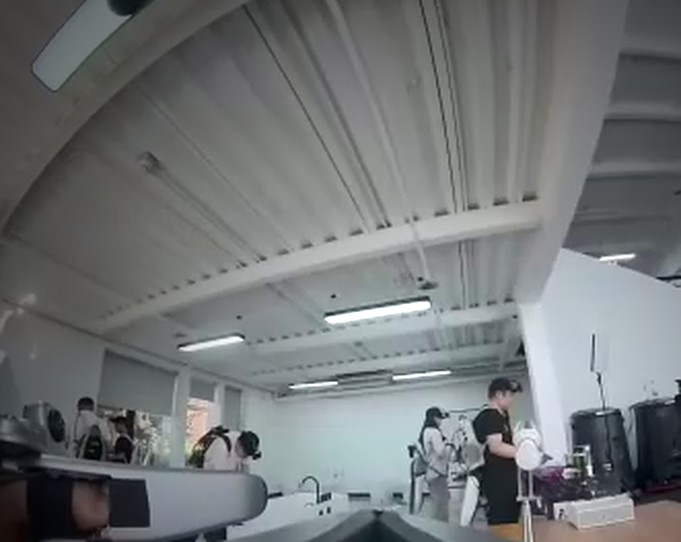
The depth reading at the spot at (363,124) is 1.96m.
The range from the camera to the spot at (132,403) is 4.17m.
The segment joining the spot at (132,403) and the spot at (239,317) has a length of 2.28m.
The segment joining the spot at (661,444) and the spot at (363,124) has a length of 4.41m.
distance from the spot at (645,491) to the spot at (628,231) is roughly 7.32m
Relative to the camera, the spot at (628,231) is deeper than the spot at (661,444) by 4.49m.
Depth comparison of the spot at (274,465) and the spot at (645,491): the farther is the spot at (274,465).
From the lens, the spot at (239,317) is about 4.32m away.
